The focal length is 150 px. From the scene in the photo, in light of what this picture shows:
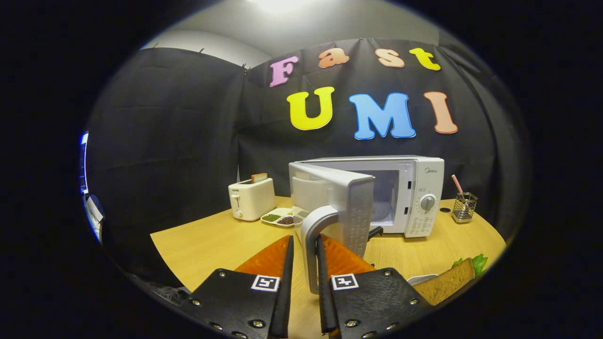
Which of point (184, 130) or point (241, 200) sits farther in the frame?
point (184, 130)

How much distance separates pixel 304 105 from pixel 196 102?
0.739 meters

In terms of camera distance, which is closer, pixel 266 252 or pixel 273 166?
pixel 266 252

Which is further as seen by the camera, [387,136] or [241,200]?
[387,136]

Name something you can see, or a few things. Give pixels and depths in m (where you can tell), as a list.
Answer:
- door handle [311,245]: 0.131 m
- microwave [414,188]: 0.295 m
- sandwich [448,282]

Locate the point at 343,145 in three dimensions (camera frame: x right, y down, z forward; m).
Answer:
(0.198, -0.184, 0.797)

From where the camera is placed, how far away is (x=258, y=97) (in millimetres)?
987

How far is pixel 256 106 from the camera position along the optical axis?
997 millimetres

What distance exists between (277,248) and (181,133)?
1.007 m

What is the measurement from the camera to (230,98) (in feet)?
3.119

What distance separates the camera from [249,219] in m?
0.562

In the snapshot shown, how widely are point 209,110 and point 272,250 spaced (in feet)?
3.702

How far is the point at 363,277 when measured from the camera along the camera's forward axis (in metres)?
0.062

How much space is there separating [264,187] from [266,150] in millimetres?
446

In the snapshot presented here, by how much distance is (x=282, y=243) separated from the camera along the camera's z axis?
121mm

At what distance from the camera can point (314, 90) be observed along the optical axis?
0.816m

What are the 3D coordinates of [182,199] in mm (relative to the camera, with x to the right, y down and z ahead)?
(-765, 172, 712)

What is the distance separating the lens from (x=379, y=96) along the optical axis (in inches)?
26.11
